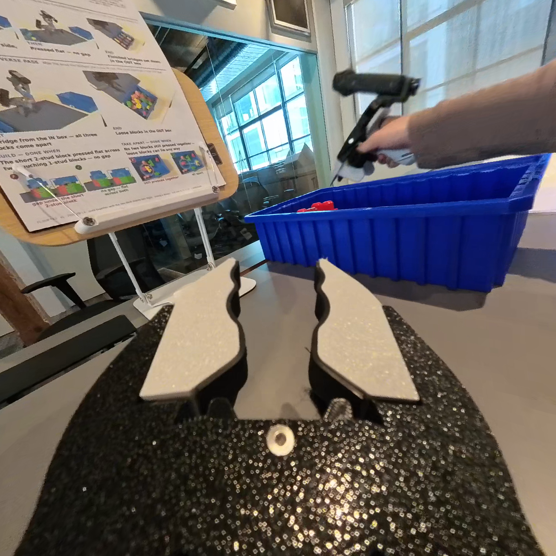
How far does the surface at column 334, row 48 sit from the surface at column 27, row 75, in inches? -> 186.5
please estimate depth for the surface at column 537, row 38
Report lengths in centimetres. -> 236.7
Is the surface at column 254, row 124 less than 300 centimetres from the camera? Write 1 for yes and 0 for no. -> 0
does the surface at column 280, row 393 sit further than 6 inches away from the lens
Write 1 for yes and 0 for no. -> 1
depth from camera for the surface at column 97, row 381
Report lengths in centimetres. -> 6.5
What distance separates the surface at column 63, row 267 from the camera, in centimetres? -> 289.5
